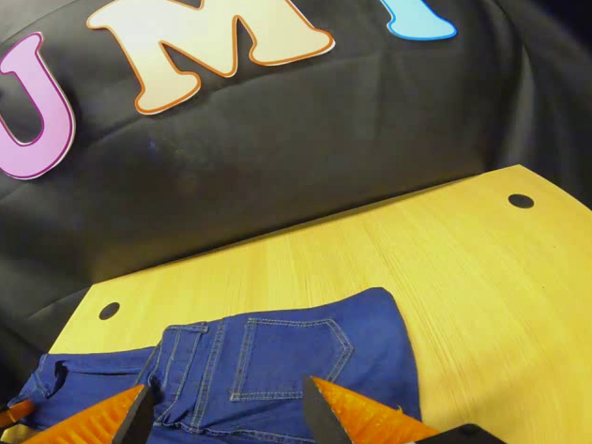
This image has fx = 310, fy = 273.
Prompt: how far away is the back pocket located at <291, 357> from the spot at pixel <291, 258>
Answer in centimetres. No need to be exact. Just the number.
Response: 20

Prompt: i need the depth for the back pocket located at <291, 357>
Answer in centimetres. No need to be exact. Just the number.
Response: 31

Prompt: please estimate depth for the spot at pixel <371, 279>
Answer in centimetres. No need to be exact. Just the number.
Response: 40

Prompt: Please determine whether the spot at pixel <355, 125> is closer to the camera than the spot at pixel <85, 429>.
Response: No.

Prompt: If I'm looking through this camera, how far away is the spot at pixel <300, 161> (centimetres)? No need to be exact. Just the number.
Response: 46

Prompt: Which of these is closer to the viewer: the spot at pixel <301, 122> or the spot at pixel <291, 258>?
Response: spot at pixel <301, 122>

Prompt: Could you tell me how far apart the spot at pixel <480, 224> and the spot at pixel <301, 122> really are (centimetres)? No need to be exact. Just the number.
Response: 35

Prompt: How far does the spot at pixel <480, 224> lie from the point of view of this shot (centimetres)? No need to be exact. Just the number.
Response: 45

